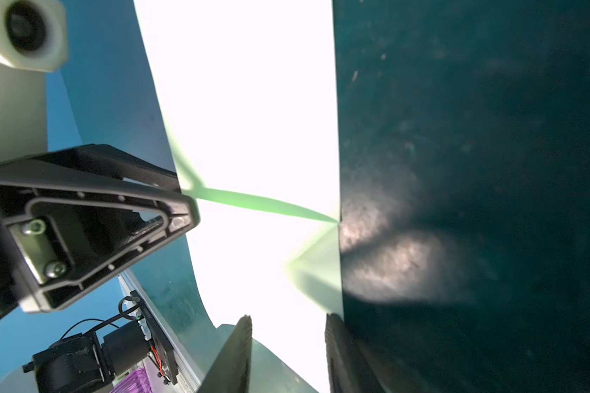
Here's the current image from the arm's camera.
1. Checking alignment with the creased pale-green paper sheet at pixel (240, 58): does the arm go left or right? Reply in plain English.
For alignment with the creased pale-green paper sheet at pixel (240, 58), the direction of travel is left.
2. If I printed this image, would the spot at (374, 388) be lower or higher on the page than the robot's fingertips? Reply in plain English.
The spot at (374, 388) is lower in the image.
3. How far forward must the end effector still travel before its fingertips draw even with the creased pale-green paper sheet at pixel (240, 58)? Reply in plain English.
To be level with the creased pale-green paper sheet at pixel (240, 58), the gripper must still advance 3.7 centimeters.
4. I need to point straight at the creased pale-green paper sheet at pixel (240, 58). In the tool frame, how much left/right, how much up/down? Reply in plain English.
To center the creased pale-green paper sheet at pixel (240, 58) on the tool axis, the gripper moves 1.5 centimeters left and 9.0 centimeters up.
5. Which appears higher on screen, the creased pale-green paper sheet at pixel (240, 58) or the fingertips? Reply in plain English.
In the photo, the creased pale-green paper sheet at pixel (240, 58) appears higher than the fingertips.
